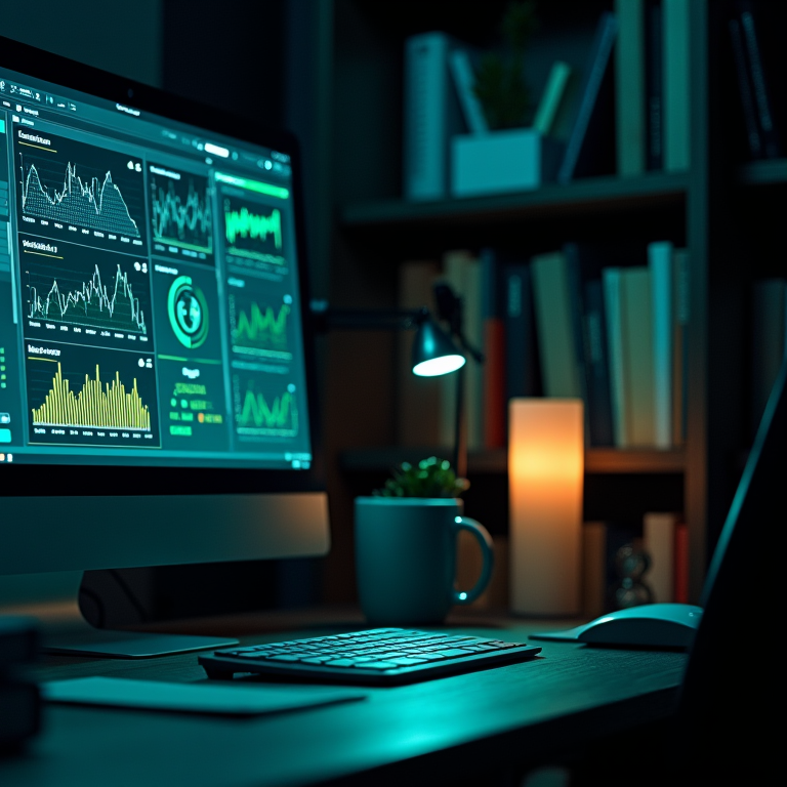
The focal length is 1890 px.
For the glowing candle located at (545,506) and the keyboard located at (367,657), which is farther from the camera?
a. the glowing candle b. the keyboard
a
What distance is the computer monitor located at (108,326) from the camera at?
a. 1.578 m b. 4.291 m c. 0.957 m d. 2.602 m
a
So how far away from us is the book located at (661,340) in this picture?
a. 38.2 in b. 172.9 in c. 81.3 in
c
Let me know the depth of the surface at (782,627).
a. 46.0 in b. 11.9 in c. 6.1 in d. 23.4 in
a
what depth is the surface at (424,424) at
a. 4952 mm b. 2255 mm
b
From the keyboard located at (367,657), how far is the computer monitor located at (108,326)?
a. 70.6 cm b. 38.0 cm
b
